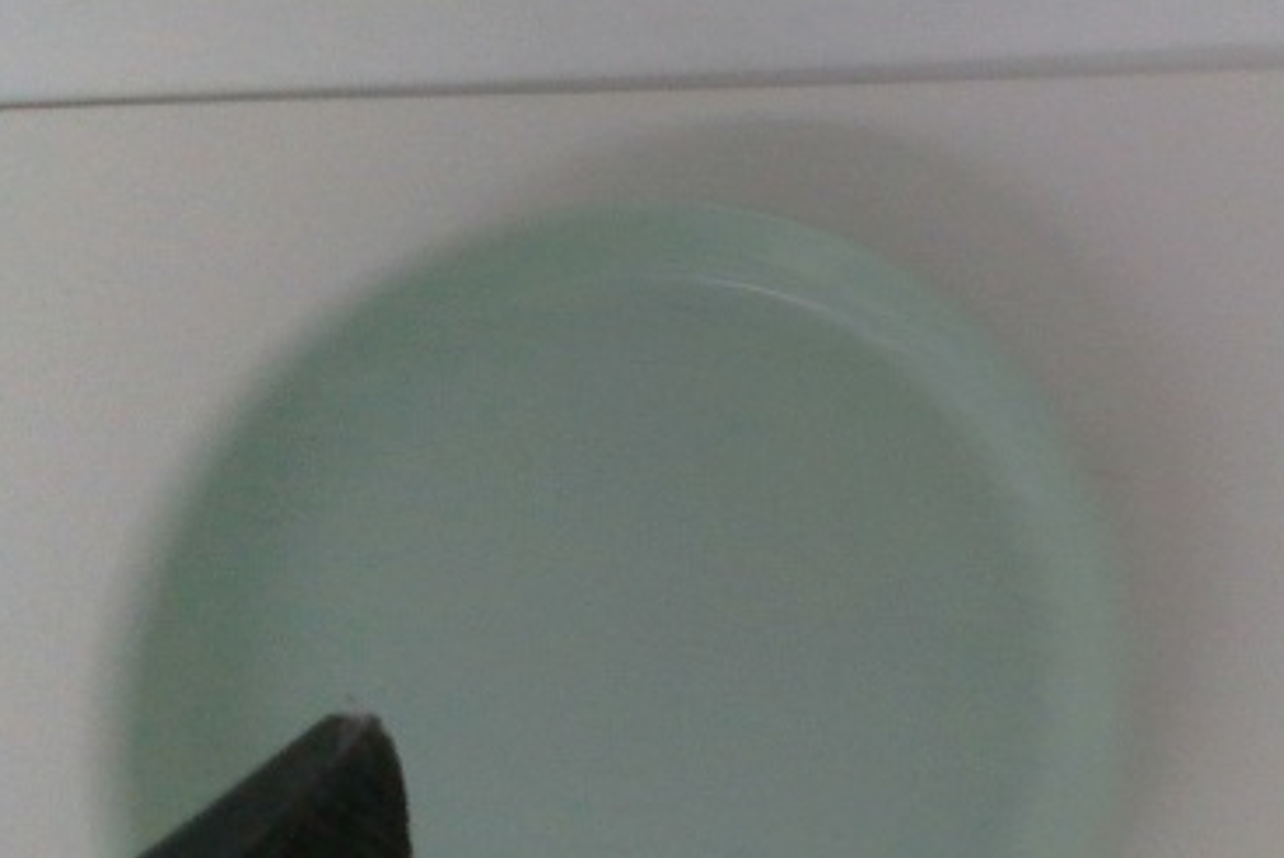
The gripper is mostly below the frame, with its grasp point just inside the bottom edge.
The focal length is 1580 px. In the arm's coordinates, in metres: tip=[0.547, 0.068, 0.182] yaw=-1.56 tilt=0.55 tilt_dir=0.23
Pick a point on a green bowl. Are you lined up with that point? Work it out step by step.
Green bowl: pixel (645, 523)
Spot straight below the gripper: (962, 766)
Offset right in the picture ≈ -0.061 m
Offset up in the picture ≈ 0.046 m
Picture right, in the arm's axes = (cos(yaw), sin(yaw)) = (cos(-1.56), sin(-1.56)) = (0.011, -1.000)
Picture up, in the arm's axes = (-sin(yaw), cos(yaw)) = (1.000, 0.011)
Move = offset right · picture right + offset up · picture up = -0.061 · (0.011, -1.000) + 0.046 · (1.000, 0.011) = (0.045, 0.062) m
Target = tip + move = (0.547, 0.068) + (0.045, 0.062) = (0.592, 0.130) m
Length of the move = √(0.045² + 0.062²) = 0.077 m
Lined up (within 0.02 m)? 0.077 ≥ 0.02, so no
